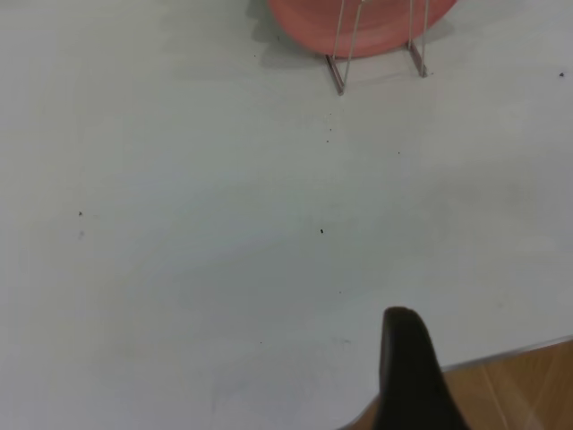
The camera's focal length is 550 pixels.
Where along the depth axis is the point at x=457, y=32, counting from the camera?
A) 22 inches
B) 15 inches
A) 22 inches
depth check: the point at x=161, y=265 vs the point at x=560, y=78, which is farther
A) the point at x=560, y=78
B) the point at x=161, y=265
A) the point at x=560, y=78
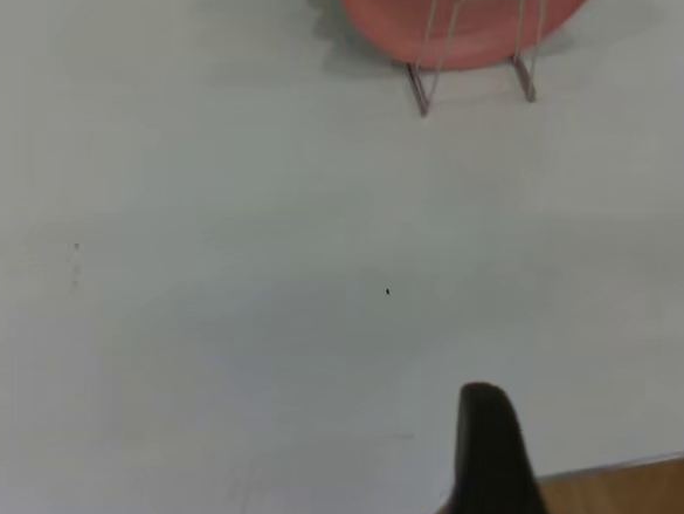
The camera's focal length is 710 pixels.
Where along the depth axis is the point at x=588, y=287, counting from the camera?
A) 39 inches
B) 19 inches
B) 19 inches
depth check: the point at x=35, y=217 vs the point at x=628, y=427, which is farther
A) the point at x=628, y=427
B) the point at x=35, y=217
B) the point at x=35, y=217
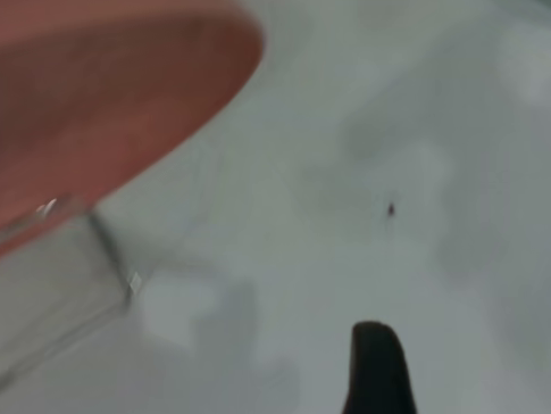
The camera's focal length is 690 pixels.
Where along the depth axis is the point at x=514, y=384, counting from the camera?
A) 9 inches
B) 15 inches
B) 15 inches
depth check: the point at x=542, y=56 vs the point at x=140, y=221, which is farther
A) the point at x=542, y=56
B) the point at x=140, y=221
A) the point at x=542, y=56
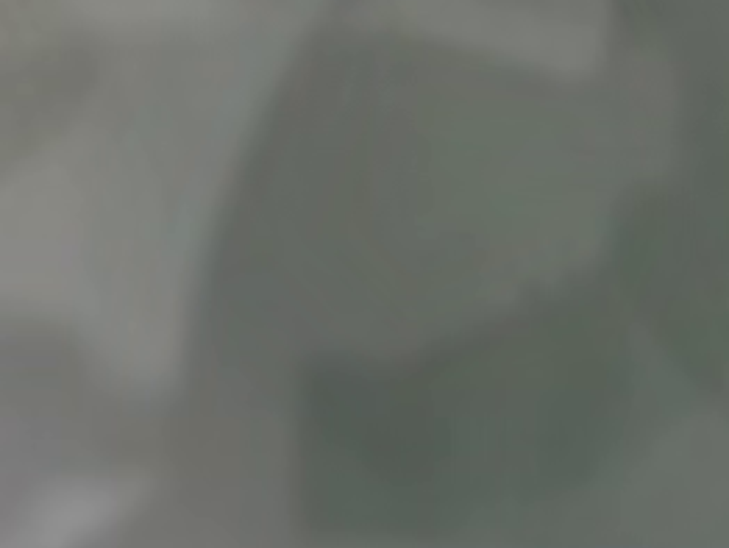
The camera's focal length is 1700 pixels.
Where along the depth axis is the point at x=452, y=129, counting from the camera?
A) 10 inches
B) 1 inch
C) 2 inches
D) 5 inches
A) 10 inches
